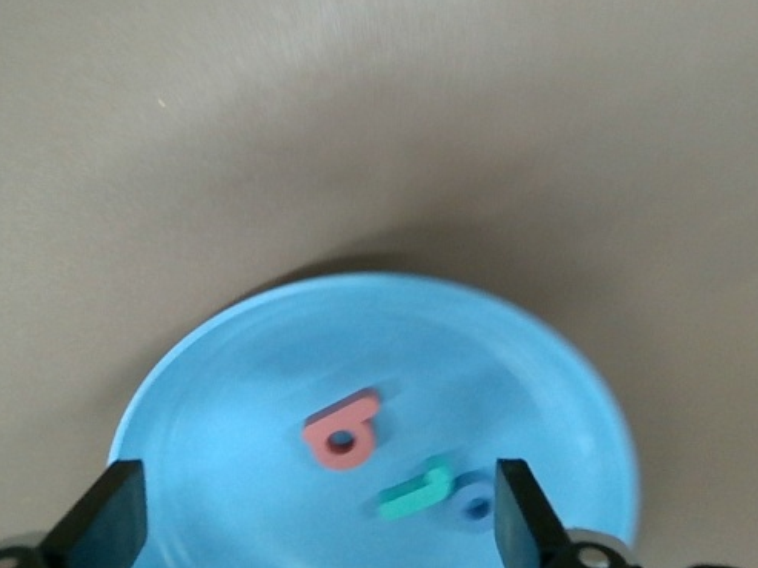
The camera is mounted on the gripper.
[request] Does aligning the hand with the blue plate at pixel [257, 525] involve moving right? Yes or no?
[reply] no
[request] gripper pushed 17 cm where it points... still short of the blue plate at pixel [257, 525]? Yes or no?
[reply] no
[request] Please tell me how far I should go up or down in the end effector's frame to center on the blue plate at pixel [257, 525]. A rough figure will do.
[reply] 6 cm down
